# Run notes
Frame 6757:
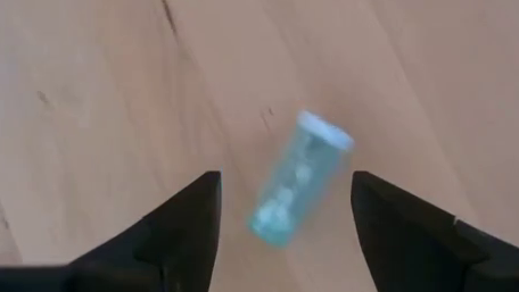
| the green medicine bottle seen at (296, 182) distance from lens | 192 mm |
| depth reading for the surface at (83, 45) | 209 mm |
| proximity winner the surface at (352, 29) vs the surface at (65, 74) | the surface at (352, 29) |
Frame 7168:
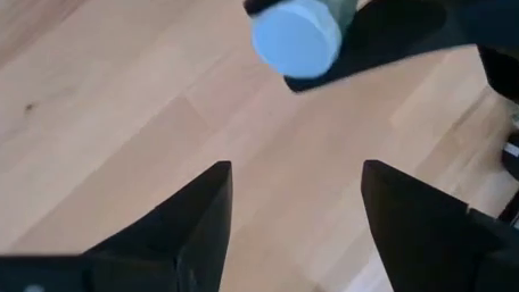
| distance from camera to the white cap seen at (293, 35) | 108 mm |
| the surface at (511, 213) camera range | 616 mm |
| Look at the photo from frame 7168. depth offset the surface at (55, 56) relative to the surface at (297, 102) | -109 mm |
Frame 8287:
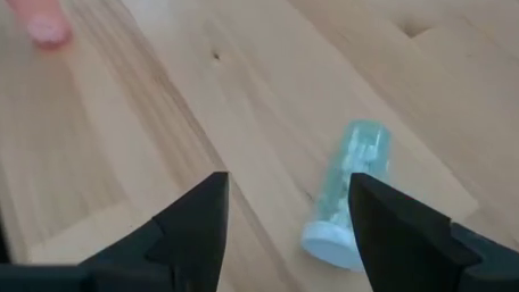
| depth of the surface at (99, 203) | 169 mm |
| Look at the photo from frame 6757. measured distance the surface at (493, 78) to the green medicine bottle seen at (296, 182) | 108 mm |
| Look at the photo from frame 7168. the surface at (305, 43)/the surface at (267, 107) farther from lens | the surface at (267, 107) |
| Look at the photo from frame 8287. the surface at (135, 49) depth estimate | 212 mm |
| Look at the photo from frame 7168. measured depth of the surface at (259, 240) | 382 mm |
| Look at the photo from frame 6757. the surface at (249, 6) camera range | 192 mm |
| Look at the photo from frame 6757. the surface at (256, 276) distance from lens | 199 mm |
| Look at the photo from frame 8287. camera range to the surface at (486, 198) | 175 mm |
